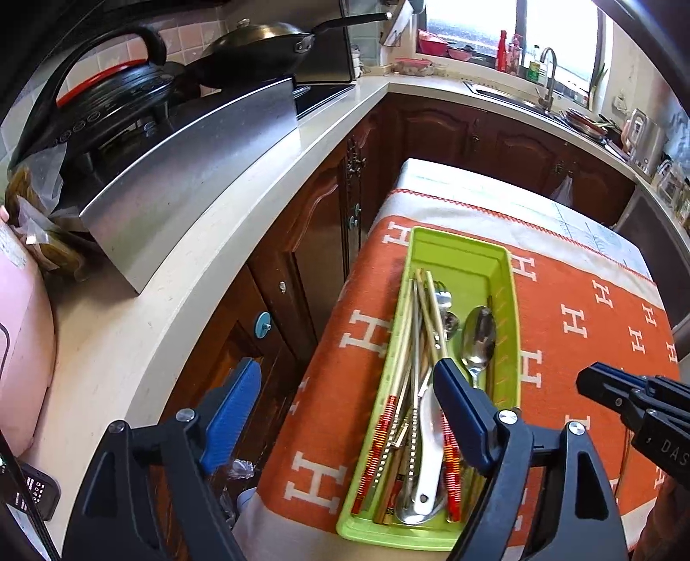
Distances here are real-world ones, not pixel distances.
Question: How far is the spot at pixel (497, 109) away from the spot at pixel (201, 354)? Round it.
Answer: 40 inches

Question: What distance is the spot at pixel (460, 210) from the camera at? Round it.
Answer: 15 inches

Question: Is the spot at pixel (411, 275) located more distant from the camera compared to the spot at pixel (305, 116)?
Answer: no

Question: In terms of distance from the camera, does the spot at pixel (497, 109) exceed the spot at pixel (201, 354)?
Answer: yes

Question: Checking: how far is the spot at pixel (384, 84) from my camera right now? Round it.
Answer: 25 inches

